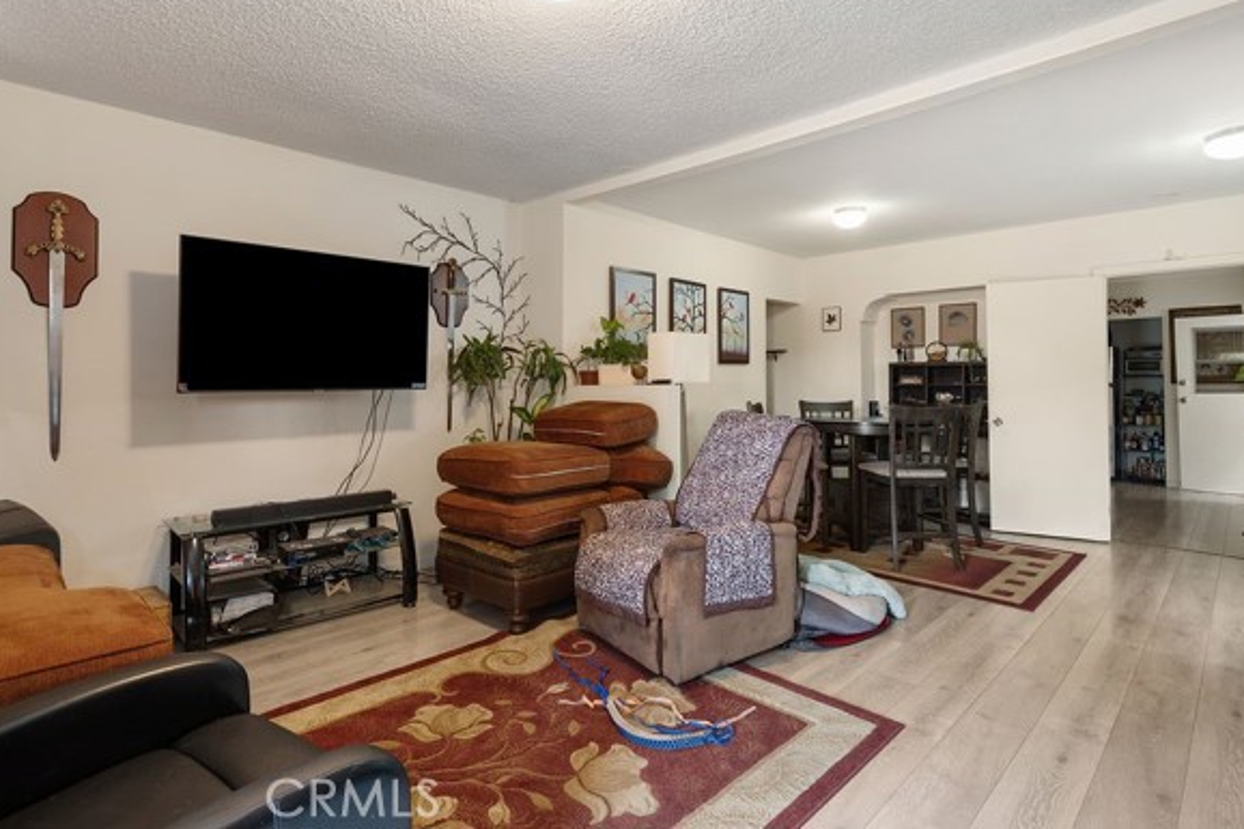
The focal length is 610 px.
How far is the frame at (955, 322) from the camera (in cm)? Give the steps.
Endpoints: (958, 303), (958, 346)
Real size ≈ 40.3 cm
Size in the image = 346 − 303 = 43 px
Depth = focal length × real size ÷ size in the image = 610 × 40.3 ÷ 43 = 571.7 cm
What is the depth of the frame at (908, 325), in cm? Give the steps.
Endpoints: (908, 307), (908, 349)
Real size ≈ 41.1 cm
Size in the image = 349 − 307 = 42 px
Depth = focal length × real size ÷ size in the image = 610 × 41.1 ÷ 42 = 596.9 cm
